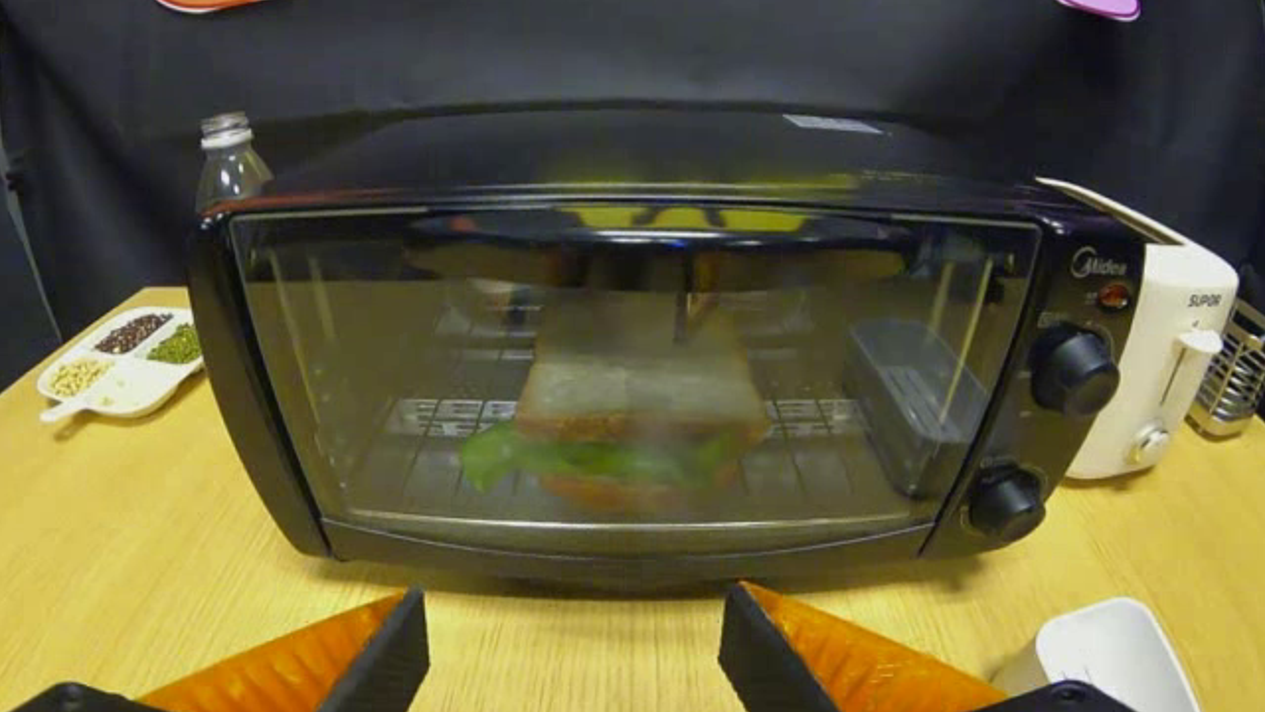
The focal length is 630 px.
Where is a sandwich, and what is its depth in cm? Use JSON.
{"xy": [641, 414], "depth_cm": 19.4}
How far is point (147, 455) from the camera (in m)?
0.317
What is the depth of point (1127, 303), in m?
0.156
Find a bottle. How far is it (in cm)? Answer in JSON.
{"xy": [238, 177], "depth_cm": 29.0}
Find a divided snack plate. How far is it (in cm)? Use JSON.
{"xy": [131, 388], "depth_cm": 36.0}
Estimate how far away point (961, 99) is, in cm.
49.8
